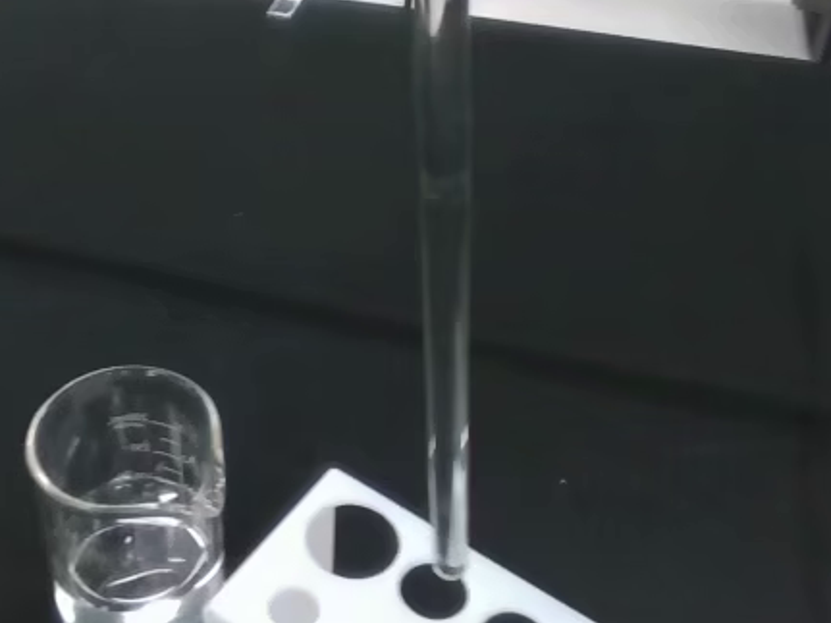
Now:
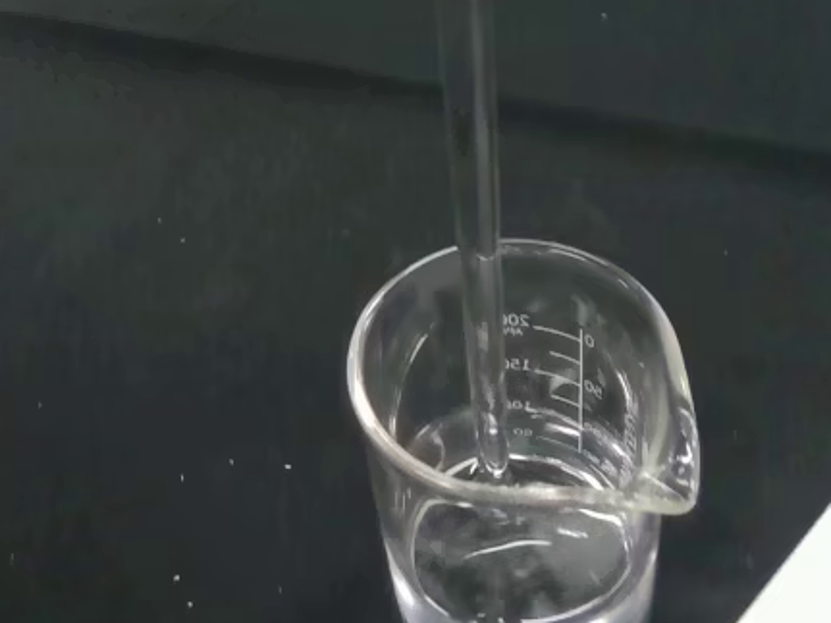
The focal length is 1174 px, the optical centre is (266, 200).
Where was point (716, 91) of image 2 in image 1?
[302, 272]
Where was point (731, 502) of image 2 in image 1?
hidden
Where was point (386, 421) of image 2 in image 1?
[54, 479]
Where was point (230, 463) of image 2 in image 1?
out of view
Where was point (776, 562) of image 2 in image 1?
hidden
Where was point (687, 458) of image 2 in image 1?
[216, 489]
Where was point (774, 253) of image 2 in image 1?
[324, 381]
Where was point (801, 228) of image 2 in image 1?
[343, 365]
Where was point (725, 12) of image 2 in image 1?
[314, 217]
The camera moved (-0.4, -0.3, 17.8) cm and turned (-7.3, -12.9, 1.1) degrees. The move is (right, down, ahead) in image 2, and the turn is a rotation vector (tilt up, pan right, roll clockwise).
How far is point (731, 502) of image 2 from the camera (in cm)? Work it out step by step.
Same point in image 1: hidden, so can't triangulate
Estimated depth ≈ 31.5 cm
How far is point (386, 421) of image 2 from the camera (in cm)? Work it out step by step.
Same point in image 1: (54, 479)
Lens distortion: small
With the camera's turn undone = (54, 479) rotated by (7.3, 12.9, -1.1) degrees = (326, 323)
Shift in y = 323 - 421 = -98 px
Pixels from centre = 323 - 200 = 123 px
Depth = (focal length * move down - pixels from centre * move ahead) / shift = (1174 * (-0.3) - 123 * 17.8) / (-98) = (-352.2 - 2189.4) / (-98) = -2541.6 / (-98) = 25.9 cm
